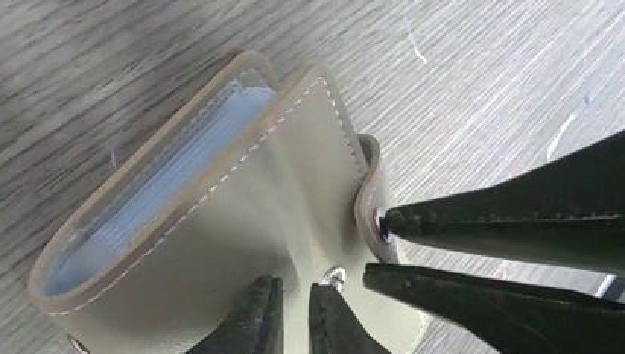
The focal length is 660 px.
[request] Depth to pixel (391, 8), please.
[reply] 19.1 cm
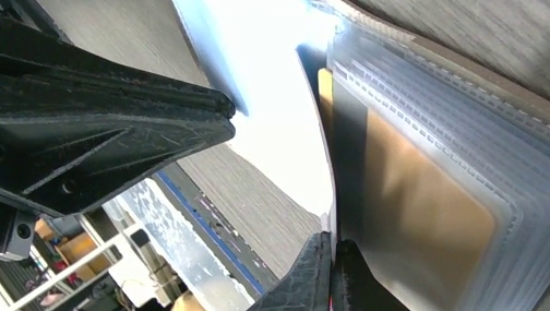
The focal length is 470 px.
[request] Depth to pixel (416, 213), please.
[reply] 10.3 cm
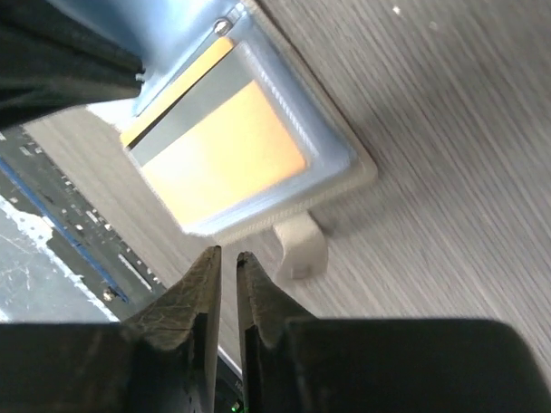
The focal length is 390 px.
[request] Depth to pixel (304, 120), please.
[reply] 13.8 cm
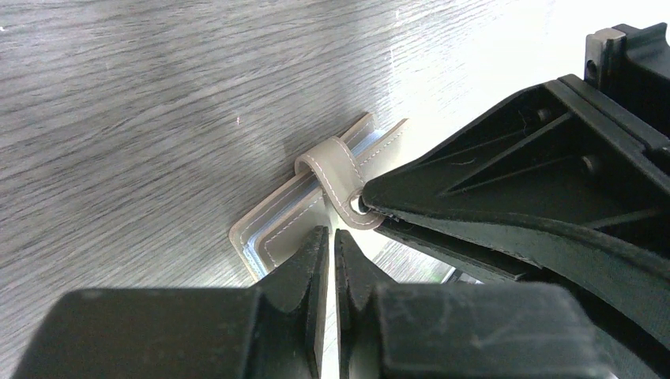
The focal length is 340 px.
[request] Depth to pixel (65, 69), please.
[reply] 8.5 cm
